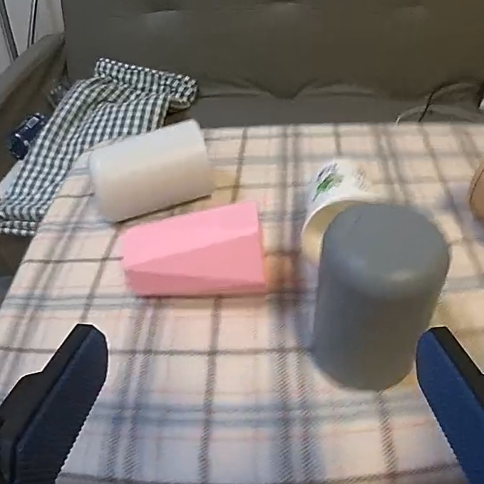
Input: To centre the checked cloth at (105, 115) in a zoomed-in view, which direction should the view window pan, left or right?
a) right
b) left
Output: b
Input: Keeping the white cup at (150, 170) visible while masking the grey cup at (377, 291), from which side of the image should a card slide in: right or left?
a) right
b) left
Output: a
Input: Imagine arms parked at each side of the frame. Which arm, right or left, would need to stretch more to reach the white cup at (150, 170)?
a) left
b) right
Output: b
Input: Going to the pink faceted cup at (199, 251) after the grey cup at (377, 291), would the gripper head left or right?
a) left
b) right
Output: a
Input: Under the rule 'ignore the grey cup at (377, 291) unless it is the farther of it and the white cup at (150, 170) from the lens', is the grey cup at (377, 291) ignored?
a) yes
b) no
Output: a
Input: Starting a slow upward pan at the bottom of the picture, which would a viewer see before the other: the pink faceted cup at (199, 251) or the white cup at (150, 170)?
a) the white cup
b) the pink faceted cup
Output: b
